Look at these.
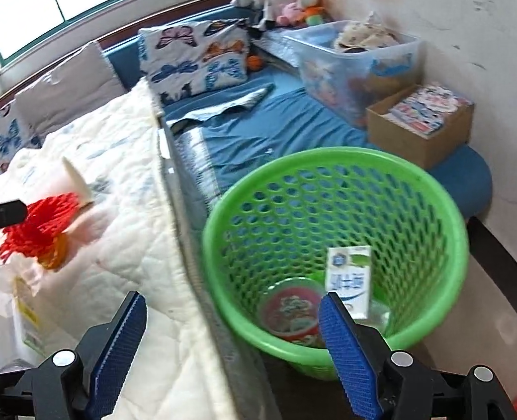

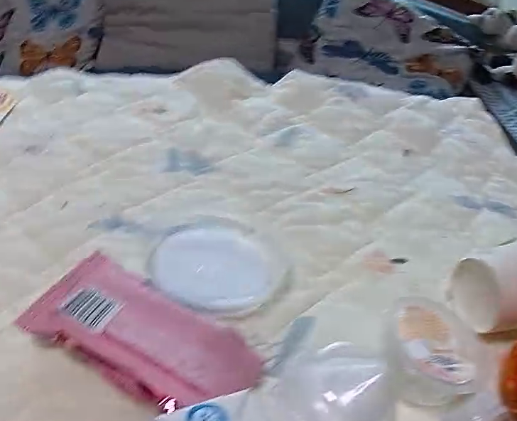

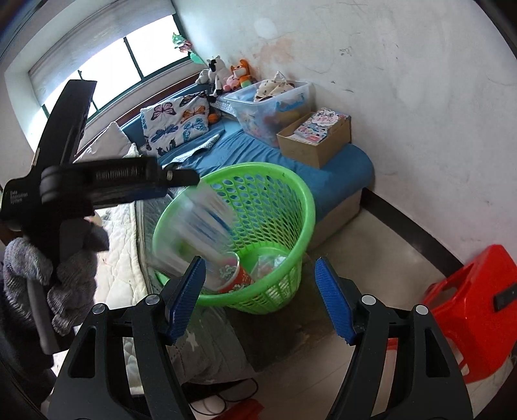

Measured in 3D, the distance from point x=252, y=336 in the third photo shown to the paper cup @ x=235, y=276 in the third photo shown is 16.4 cm.
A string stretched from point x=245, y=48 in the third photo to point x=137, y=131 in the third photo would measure 110.3 cm.
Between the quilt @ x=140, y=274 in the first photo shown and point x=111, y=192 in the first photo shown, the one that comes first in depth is the quilt @ x=140, y=274 in the first photo shown.
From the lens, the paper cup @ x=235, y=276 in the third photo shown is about 34.8 cm away.
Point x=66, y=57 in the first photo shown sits 166.7 cm from the camera.
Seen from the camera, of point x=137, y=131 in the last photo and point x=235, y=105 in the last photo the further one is point x=137, y=131 in the last photo.
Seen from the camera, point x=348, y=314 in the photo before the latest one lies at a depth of 27.0 cm.
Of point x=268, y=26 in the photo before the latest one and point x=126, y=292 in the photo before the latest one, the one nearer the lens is point x=126, y=292 in the photo before the latest one.
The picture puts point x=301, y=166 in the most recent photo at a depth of 77.0 cm.
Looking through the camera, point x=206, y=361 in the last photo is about 22.2 cm away.
